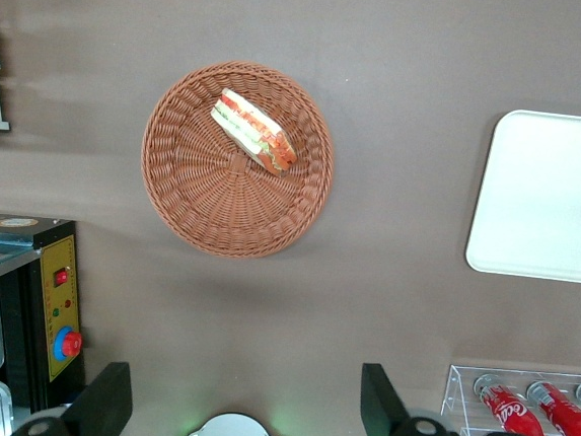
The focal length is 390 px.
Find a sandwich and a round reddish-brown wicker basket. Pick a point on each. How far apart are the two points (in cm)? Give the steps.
Sandwich: pixel (253, 131), depth ≈ 52.2 cm
Round reddish-brown wicker basket: pixel (184, 193), depth ≈ 65.0 cm
Gap across the image ≈ 14.0 cm
Depth gap = 65.0 − 52.2 = 12.8 cm
Straight-line distance = √(gap across the image² + depth gap²) = √(14.0² + 12.8²) = 19.0 cm
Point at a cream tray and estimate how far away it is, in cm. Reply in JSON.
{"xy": [546, 197], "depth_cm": 64.0}
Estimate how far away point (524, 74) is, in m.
0.60
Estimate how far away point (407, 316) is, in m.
0.70
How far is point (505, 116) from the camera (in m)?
0.61
